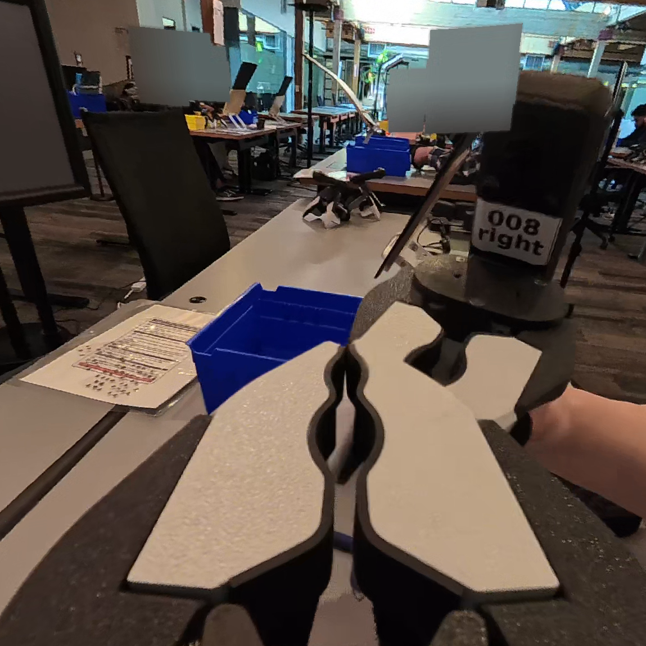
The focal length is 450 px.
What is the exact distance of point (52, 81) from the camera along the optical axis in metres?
0.86

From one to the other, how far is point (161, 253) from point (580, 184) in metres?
1.22

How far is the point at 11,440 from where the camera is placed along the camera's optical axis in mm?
494

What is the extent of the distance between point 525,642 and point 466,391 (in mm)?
106

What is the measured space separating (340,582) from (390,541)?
0.34m

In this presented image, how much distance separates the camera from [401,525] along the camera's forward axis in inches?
2.71

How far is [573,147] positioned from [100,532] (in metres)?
0.19

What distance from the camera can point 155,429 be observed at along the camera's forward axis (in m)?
0.52

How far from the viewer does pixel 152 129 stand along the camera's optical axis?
1322 millimetres

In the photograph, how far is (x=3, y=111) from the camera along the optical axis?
31.41 inches

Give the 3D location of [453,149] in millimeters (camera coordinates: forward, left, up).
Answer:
(778, -220, 281)

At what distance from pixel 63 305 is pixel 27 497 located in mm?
2358

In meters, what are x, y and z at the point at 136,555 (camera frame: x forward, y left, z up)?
(0.065, 0.027, -0.035)

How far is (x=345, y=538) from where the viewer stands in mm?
383

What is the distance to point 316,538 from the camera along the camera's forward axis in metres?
0.07

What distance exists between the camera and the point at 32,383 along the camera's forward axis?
0.59 meters

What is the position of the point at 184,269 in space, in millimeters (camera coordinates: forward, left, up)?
(1365, 395, 143)
